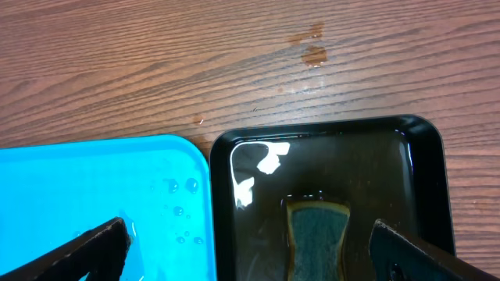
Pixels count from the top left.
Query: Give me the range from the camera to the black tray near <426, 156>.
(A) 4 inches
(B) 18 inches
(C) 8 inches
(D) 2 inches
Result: C
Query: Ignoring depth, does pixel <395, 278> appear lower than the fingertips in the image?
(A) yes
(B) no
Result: A
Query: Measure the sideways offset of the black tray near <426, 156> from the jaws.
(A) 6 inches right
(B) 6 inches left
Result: A
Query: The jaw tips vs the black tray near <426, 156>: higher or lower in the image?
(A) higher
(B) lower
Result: B
